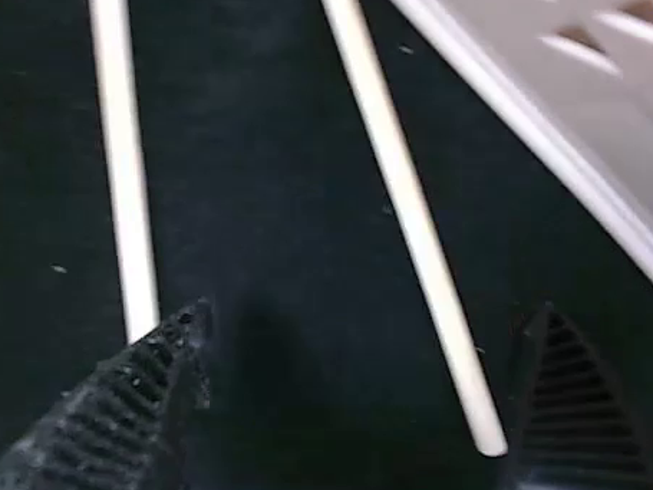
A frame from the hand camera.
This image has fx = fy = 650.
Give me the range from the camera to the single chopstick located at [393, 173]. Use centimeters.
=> 13.9 centimetres from the camera.
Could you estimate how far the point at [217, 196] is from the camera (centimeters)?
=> 13.3 centimetres from the camera.
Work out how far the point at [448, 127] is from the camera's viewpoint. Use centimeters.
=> 14.0 centimetres.
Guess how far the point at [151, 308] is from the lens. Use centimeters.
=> 13.3 centimetres.
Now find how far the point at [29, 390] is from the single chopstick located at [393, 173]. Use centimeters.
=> About 8.8 centimetres.
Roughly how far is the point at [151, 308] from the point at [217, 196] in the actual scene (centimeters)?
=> It comes to 2.7 centimetres.
